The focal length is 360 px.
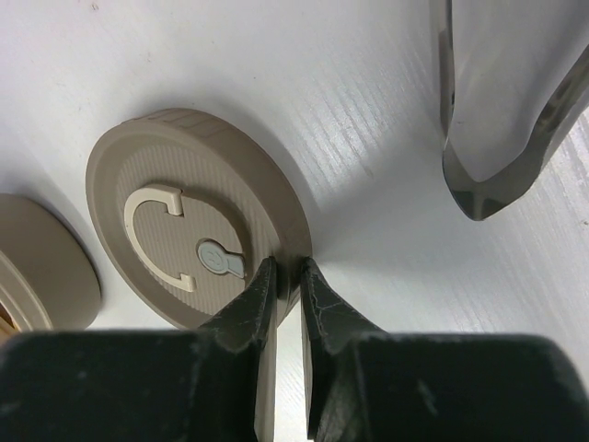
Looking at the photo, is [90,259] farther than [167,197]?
Yes

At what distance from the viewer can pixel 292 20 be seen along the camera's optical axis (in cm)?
11.2

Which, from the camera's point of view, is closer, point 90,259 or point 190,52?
point 190,52

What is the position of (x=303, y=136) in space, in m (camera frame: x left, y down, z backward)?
(-0.003, -0.031, -0.129)

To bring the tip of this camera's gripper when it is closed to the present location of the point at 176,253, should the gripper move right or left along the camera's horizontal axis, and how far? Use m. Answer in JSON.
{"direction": "left", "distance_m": 0.053}

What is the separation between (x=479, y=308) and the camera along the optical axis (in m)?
0.129

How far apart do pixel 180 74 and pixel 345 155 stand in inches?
2.87

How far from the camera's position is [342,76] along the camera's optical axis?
0.113 metres

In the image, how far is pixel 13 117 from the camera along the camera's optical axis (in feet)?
0.671

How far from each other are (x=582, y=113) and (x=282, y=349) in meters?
0.095

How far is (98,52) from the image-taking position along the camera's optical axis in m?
0.154

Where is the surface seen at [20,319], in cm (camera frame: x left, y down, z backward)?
(15.9, 5.6, -20.6)

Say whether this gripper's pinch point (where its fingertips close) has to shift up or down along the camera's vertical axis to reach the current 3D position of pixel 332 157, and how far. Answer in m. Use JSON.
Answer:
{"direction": "up", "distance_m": 0.040}

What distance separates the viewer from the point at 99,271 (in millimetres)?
242

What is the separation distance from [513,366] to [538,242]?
0.315ft

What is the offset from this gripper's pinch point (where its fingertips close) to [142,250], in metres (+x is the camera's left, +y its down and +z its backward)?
(0.074, -0.003, -0.029)

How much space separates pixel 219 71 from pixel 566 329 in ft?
0.492

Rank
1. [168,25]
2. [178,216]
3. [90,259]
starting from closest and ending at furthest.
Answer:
[168,25]
[178,216]
[90,259]

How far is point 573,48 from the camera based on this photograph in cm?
8.6

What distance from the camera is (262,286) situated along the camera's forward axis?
0.108 meters

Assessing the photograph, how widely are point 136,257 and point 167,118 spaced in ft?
0.291

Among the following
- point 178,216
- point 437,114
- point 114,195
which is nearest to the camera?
point 437,114

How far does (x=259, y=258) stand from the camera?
0.148 m

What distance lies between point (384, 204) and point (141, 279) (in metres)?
0.137

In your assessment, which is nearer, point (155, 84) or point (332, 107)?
point (332, 107)

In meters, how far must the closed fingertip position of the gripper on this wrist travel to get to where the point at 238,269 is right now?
0.022

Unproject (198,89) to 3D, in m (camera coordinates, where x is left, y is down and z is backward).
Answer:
(0.037, -0.052, -0.139)
